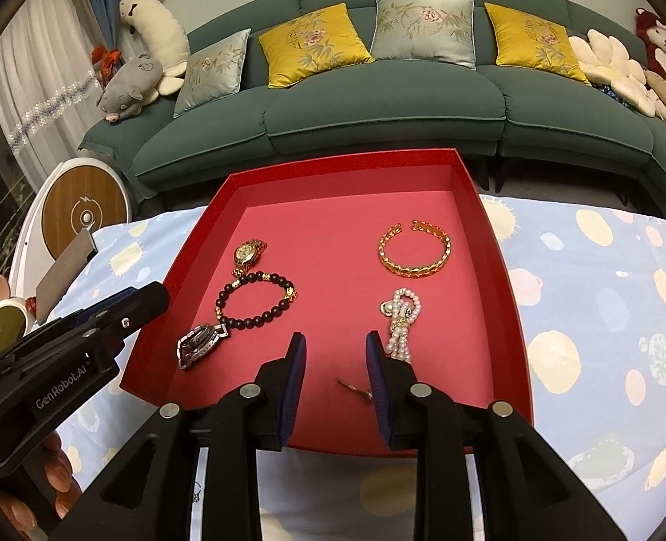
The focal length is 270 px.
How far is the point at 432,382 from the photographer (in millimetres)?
149

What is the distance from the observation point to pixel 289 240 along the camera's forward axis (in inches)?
10.15

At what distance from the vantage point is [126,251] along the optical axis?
32.2 centimetres

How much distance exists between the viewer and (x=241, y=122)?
0.75 metres

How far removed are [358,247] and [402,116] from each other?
565 mm

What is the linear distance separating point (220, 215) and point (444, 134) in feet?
2.12

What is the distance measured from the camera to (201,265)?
0.23 meters

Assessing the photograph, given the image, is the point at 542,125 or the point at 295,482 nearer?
the point at 295,482

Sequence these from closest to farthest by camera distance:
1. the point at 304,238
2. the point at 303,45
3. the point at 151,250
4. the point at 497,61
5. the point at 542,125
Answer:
the point at 304,238 → the point at 151,250 → the point at 542,125 → the point at 497,61 → the point at 303,45

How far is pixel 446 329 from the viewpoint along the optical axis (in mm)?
169

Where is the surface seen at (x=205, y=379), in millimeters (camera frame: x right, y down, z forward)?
(-97, 83, 180)

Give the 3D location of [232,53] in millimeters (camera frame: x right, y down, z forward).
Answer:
(-458, -979, 883)

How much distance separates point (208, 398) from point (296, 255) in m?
0.14

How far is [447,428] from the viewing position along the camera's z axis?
5.7cm

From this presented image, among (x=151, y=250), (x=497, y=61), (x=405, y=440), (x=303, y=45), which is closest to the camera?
(x=405, y=440)

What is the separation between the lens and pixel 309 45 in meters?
0.80

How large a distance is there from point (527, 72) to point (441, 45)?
1.095 ft

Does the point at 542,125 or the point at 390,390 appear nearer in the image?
the point at 390,390

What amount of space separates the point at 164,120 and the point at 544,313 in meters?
1.53

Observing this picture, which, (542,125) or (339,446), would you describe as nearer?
(339,446)

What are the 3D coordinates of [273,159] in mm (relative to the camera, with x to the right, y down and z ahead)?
(-199, -367, 842)

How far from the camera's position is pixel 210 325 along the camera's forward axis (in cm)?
19.8

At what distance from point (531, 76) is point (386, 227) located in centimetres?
90.7
